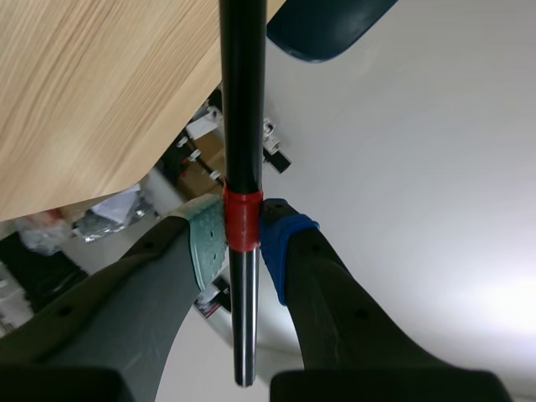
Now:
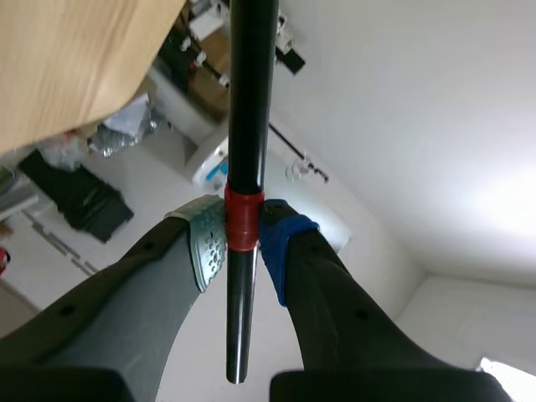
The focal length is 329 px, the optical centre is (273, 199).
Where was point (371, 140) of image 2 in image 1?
[352, 235]
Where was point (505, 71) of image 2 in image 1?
[468, 177]
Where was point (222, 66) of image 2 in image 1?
[214, 161]
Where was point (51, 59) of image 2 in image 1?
[90, 139]
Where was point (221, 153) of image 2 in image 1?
hidden
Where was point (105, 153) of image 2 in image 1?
[88, 238]
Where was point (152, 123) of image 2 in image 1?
[139, 212]
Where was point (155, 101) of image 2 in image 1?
[145, 191]
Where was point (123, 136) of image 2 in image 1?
[109, 223]
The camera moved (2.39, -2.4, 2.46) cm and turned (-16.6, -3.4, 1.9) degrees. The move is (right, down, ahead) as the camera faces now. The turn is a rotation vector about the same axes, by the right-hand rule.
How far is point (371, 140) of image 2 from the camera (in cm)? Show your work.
Match in image 1: (352, 235)
Lens distortion: small
Corrected for the turn = (352, 235) rotated by (16.6, 3.4, -1.9) degrees = (374, 136)
Shift in y = 136 - 140 = -4 px, too small to triangulate
Estimated depth ~ 189.5 cm
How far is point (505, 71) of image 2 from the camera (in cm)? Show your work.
Match in image 1: (468, 177)
Lens distortion: small
Corrected for the turn = (468, 177) rotated by (16.6, 3.4, -1.9) degrees = (508, 66)
Shift in y = 66 - 71 = -5 px, too small to triangulate
Estimated depth ~ 110.7 cm
